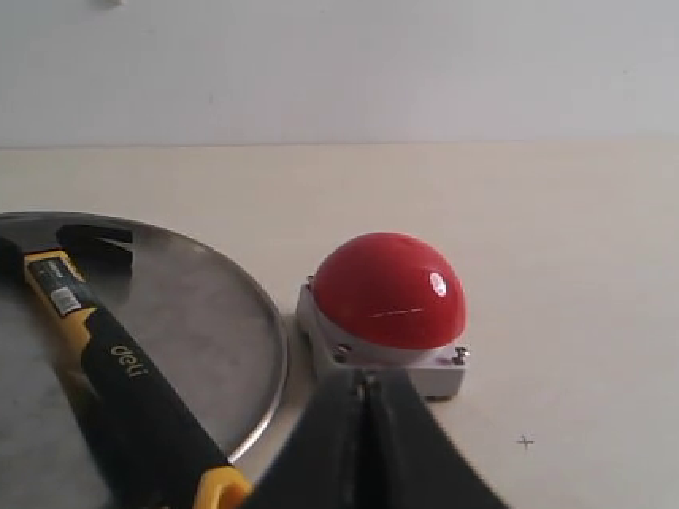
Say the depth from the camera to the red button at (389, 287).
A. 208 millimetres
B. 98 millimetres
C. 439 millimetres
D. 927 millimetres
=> C.
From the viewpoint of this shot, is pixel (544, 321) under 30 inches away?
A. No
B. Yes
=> B.
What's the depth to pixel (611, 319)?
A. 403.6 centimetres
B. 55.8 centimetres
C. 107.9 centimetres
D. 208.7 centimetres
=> B.
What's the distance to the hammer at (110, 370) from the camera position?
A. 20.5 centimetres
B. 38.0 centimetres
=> B.
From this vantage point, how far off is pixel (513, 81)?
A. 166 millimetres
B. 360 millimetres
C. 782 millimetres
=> C.
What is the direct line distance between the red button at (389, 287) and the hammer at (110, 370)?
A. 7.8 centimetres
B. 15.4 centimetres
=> B.
